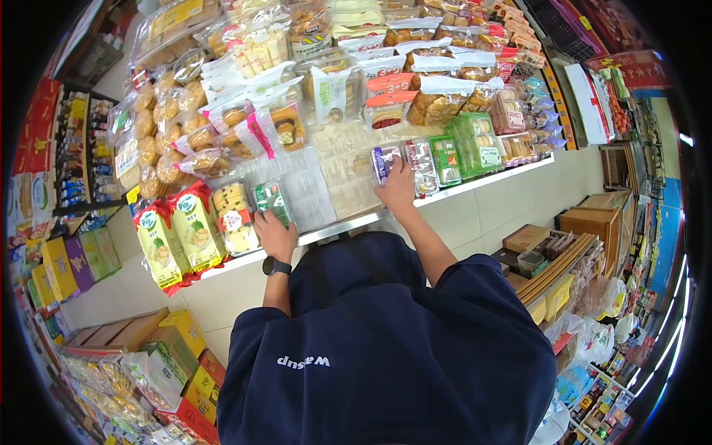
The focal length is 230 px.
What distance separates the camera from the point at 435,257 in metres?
0.459

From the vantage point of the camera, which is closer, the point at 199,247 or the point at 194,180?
the point at 199,247

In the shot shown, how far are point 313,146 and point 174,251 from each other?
49.3 cm

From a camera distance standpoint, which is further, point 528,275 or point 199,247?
point 528,275

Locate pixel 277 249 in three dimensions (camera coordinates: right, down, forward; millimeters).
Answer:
(-171, 50, 495)

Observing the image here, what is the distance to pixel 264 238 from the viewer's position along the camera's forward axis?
514 mm

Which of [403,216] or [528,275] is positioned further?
[528,275]

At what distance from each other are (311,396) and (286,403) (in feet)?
0.099

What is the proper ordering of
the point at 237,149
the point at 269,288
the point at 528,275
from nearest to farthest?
the point at 269,288, the point at 237,149, the point at 528,275

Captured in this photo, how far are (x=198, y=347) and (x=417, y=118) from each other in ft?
6.338

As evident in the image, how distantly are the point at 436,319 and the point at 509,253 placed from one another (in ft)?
5.685

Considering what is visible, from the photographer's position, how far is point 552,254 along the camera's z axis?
1.270 m

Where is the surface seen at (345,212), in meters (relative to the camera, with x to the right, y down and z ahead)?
(-0.025, -0.046, 0.684)

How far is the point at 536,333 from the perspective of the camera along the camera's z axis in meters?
0.181

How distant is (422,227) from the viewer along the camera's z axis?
48.6 cm

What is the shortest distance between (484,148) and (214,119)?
0.730 meters

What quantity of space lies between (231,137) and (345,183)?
13.94 inches

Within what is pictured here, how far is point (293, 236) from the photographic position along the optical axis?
0.544 metres

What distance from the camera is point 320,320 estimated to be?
31.0cm

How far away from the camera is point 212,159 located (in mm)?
452

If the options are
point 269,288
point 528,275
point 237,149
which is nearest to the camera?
point 269,288

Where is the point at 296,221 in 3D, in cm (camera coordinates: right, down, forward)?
(-17.0, -1.8, 67.0)

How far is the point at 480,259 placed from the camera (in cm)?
37.6
